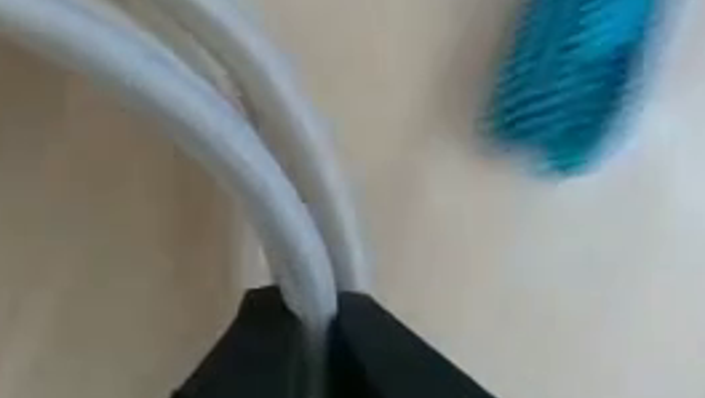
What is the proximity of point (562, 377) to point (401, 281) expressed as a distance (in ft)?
0.141

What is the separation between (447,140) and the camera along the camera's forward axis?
0.486 ft

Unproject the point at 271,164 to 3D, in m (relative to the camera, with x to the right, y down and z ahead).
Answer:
(-0.009, -0.004, 0.096)

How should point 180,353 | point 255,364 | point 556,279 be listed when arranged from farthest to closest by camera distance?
point 556,279, point 180,353, point 255,364

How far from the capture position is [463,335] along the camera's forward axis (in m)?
0.158

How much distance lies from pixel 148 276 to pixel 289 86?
4.3cm

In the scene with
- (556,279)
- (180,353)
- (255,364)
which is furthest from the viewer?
(556,279)

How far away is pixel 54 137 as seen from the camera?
117 millimetres

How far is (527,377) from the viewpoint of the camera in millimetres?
167

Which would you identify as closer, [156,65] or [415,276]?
[156,65]

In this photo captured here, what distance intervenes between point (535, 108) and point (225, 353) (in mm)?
75

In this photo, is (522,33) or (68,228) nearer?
(68,228)

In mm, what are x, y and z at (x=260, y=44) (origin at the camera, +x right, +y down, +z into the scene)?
(-11, -18, 97)

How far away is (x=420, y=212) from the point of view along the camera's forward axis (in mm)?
149

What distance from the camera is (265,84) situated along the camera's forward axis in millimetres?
98

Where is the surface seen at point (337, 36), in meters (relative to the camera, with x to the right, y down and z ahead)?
(-0.003, -0.025, 0.135)

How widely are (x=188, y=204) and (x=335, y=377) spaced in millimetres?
46

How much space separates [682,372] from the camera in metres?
0.187

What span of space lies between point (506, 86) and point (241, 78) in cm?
5.9

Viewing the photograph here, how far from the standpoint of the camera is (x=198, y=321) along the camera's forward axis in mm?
132

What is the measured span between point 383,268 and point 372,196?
1.3cm

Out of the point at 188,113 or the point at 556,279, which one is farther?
the point at 556,279

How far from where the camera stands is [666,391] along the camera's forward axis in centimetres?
18.6
